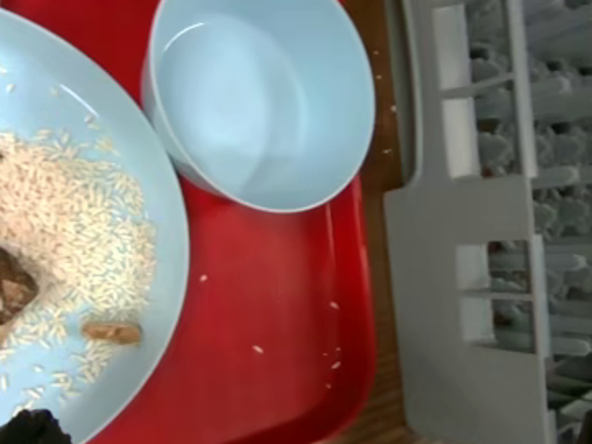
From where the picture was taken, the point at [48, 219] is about 23 cm away.
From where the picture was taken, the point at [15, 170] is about 22 cm away.
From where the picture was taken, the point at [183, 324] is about 27 cm away.
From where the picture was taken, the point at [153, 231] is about 25 cm away.
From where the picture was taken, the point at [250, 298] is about 29 cm away.
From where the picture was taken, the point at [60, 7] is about 24 cm away.
